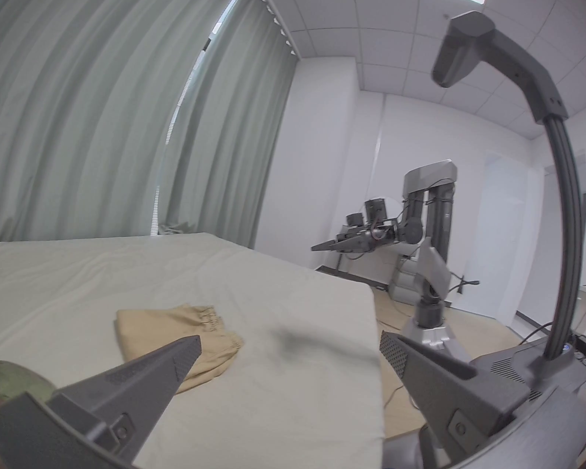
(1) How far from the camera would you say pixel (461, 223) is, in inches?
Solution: 85.8 inches, roughly.
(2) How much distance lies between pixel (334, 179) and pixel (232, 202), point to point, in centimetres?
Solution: That's roughly 127.4 centimetres.
